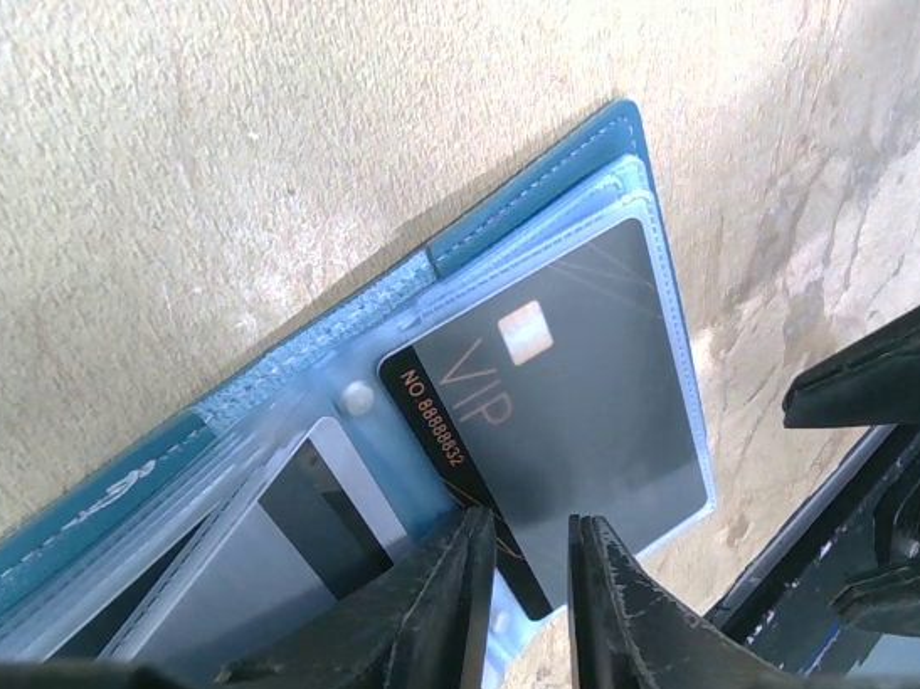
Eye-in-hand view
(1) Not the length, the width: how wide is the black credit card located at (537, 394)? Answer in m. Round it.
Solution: About 0.05m across.
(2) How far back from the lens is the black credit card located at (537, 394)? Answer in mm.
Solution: Close to 138mm.
